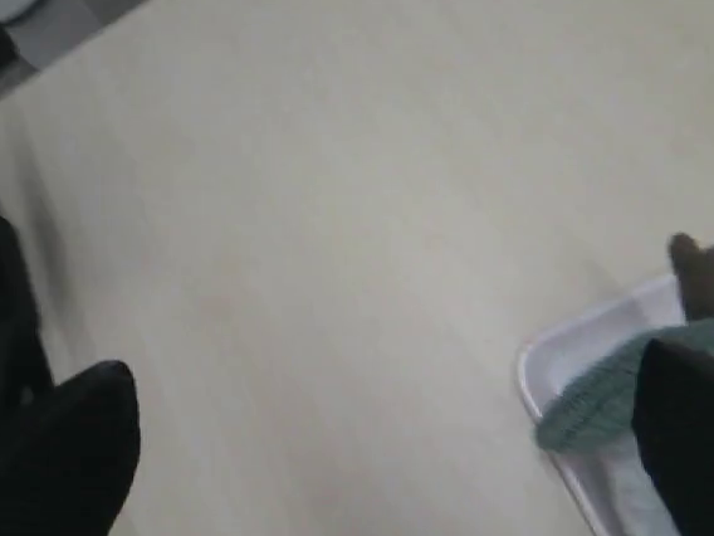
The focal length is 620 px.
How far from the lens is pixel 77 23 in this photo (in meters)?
1.359

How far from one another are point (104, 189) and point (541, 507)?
43.3cm

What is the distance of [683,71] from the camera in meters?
0.457

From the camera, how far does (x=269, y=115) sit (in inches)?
21.19

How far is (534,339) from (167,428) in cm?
26.6

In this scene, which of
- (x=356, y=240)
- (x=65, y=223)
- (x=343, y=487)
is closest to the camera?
(x=343, y=487)

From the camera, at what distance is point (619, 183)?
43.7 cm

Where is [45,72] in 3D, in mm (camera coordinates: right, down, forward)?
(-314, -198, 628)

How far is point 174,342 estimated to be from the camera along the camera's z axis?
1.570 feet

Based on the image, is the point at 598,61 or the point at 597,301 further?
the point at 598,61

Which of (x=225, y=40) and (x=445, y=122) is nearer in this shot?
(x=445, y=122)

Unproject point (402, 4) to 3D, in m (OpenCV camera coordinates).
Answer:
(0.041, -0.234, 0.547)

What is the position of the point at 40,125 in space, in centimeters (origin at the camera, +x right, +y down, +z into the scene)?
(-30.4, -13.8, 60.0)

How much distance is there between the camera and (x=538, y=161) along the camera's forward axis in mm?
458

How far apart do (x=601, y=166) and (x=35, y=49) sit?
4.278ft

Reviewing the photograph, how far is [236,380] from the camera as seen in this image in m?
0.454

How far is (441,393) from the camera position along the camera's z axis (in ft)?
1.360

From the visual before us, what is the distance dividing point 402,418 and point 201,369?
156 mm

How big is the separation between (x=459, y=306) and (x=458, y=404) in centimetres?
6.7

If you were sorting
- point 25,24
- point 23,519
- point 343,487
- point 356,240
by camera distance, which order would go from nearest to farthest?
1. point 23,519
2. point 343,487
3. point 356,240
4. point 25,24

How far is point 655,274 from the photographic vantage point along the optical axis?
16.05 inches

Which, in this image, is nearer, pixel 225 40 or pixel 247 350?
pixel 247 350

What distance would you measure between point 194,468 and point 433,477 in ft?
0.545
